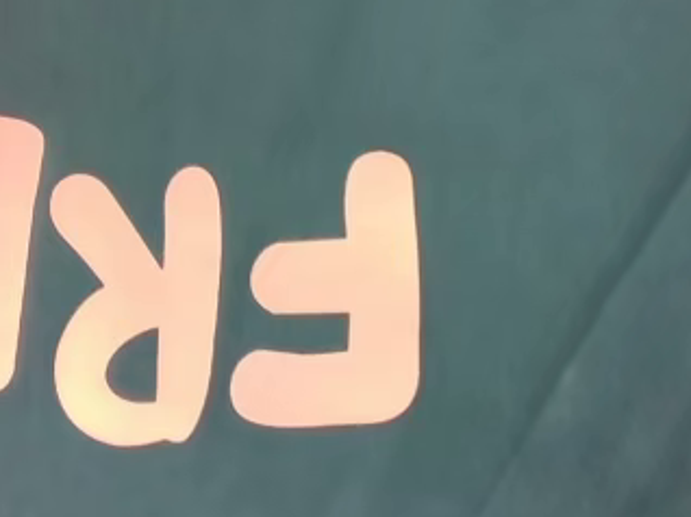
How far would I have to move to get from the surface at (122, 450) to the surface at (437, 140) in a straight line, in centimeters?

8.2 cm

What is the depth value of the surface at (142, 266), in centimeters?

24.8 cm

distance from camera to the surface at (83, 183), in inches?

10.0 in

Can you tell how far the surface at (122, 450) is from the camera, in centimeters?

24.5 cm

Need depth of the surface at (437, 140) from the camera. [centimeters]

23.4 cm

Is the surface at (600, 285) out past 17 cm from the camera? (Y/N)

Y

